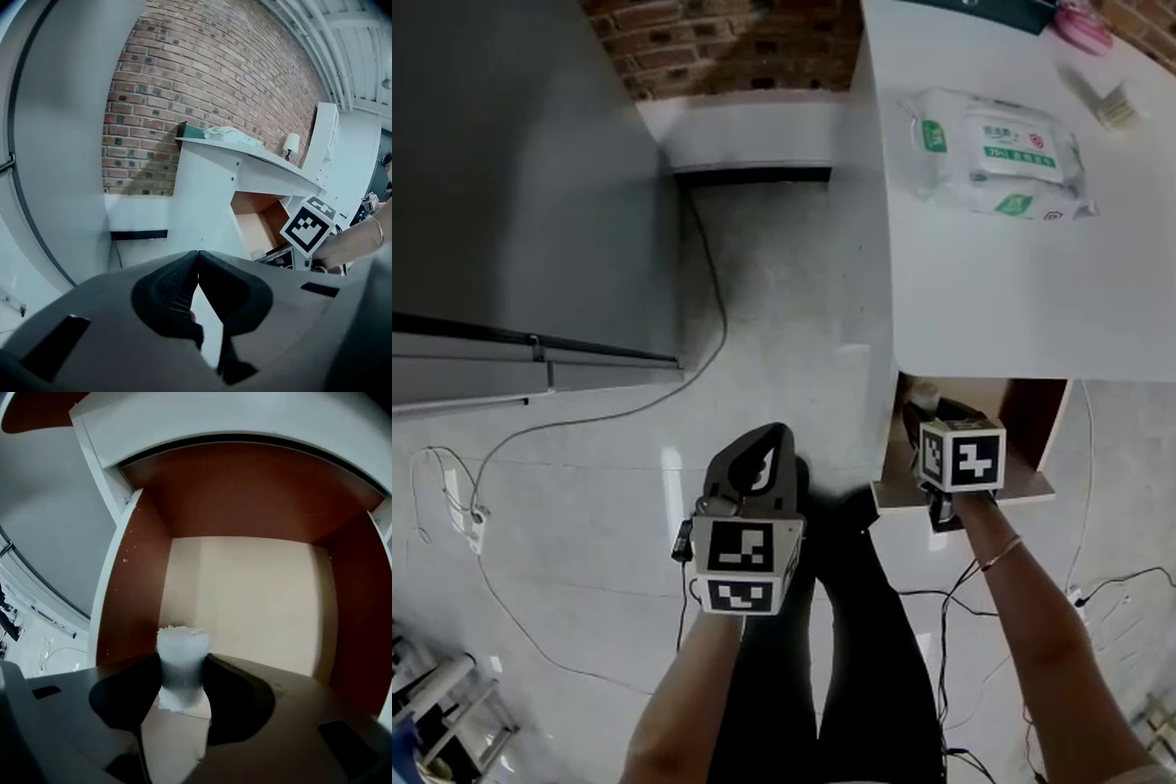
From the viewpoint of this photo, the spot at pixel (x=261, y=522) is 15.9 cm away.
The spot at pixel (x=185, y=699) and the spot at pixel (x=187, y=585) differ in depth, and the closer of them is the spot at pixel (x=185, y=699).
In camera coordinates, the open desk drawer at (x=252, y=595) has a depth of 16.2 cm.
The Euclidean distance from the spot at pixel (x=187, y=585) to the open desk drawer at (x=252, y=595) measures 9.0 cm.
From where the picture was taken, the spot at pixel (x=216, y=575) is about 17.2 cm away.
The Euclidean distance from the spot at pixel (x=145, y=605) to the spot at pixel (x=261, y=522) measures 19.3 cm.
